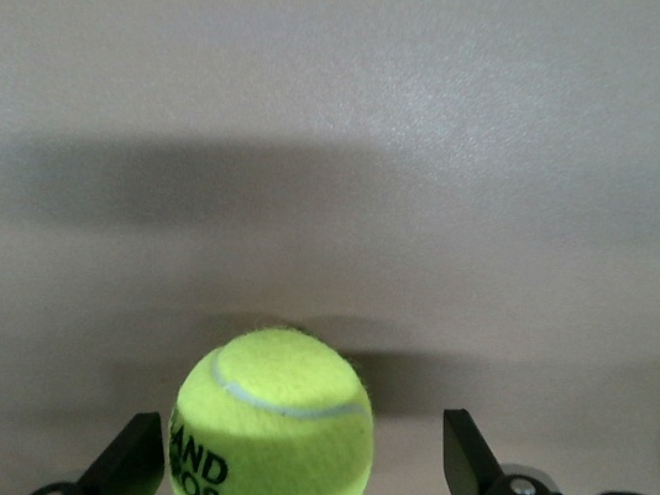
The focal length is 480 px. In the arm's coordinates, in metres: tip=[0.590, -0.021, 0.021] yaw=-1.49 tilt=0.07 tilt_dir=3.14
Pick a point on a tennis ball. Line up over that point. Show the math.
Tennis ball: at (273, 432)
Spot straight below the gripper: (303, 422)
Gap right in the image ≈ -0.006 m
Gap up in the image ≈ 0.016 m (measured parallel to the ground, though from here the point appears below the landing spot)
Image right, in the arm's axes = (cos(yaw), sin(yaw)) = (cos(-1.49), sin(-1.49)) = (0.081, -0.997)
Image up, in the arm's axes = (-sin(yaw), cos(yaw)) = (0.997, 0.081)
Move = gap right · image right + gap up · image up = -0.006 · (0.081, -0.997) + 0.016 · (0.997, 0.081) = (0.015, 0.007) m
Goal = tip + move = (0.590, -0.021) + (0.015, 0.007) = (0.605, -0.014) m
Length of the move = √(0.015² + 0.007²) = 0.017 m
Lined up already (within 0.02 m)? 0.017 < 0.02, so yes
